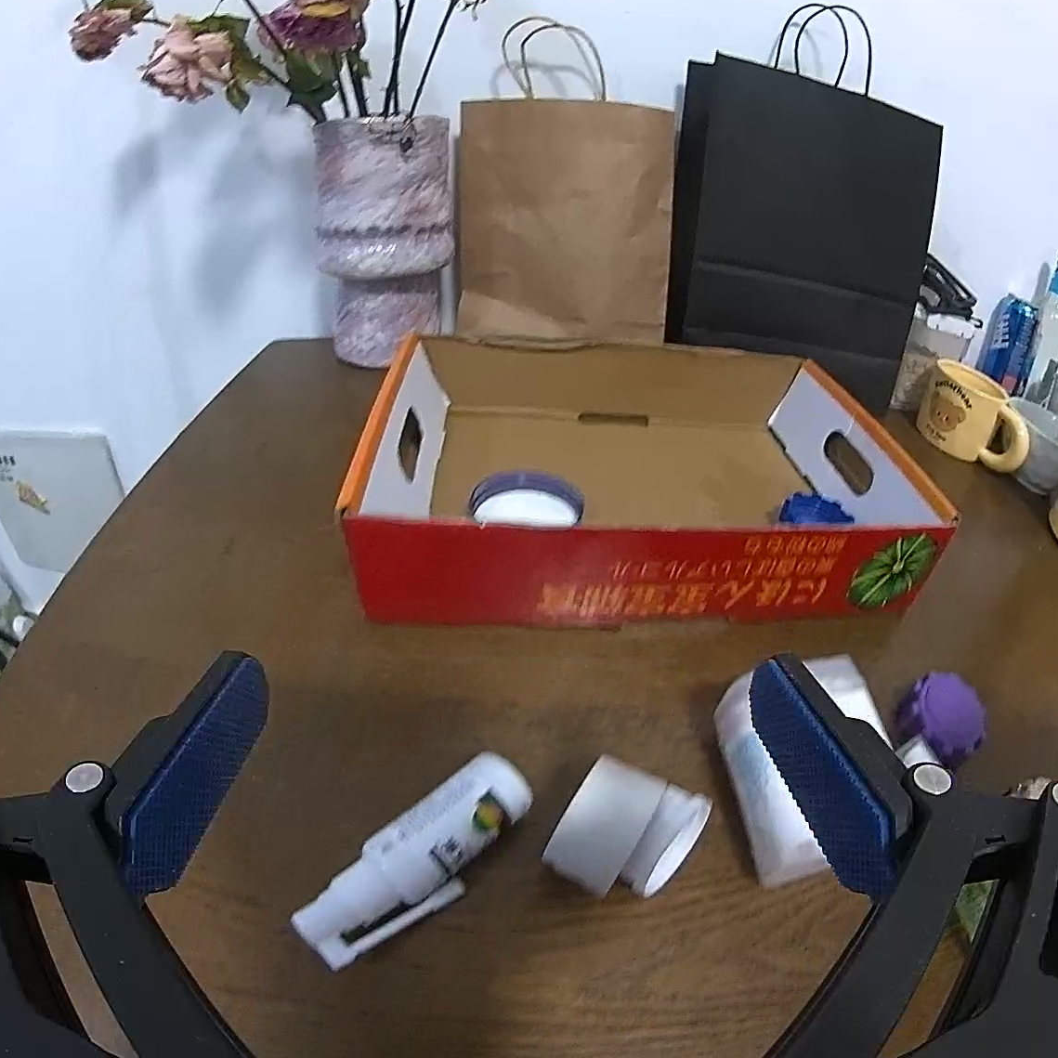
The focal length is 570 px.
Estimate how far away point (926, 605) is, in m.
0.289
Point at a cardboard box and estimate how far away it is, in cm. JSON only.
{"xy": [684, 450], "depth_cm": 42.7}
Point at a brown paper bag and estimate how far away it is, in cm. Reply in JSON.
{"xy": [565, 186], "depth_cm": 47.1}
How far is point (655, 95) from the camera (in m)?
0.459
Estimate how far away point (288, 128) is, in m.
0.489
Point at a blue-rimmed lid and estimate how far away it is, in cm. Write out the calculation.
Location: (518, 496)
Endpoints: (471, 494), (583, 502)
Apparent size = √((583 - 471)² + (502 - 494)²) = 112 px
Actual size ≈ 6.8 cm
Depth = focal length · actual size / apparent size = 570 · 6.8 / 112 = 34.6 cm
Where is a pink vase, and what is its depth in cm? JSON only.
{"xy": [384, 206], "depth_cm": 42.8}
